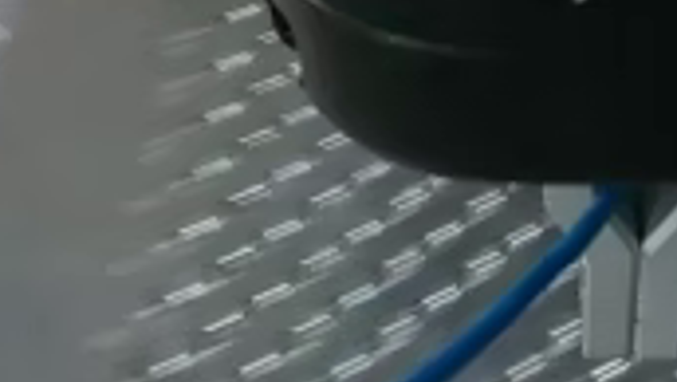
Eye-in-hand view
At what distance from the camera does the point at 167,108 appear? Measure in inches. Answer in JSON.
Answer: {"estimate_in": 13.1}
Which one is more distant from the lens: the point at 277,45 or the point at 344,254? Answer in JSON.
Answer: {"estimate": "point at 277,45"}
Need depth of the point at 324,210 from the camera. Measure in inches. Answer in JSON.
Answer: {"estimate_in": 12.1}
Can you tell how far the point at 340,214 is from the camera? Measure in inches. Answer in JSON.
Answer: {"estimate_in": 12.0}
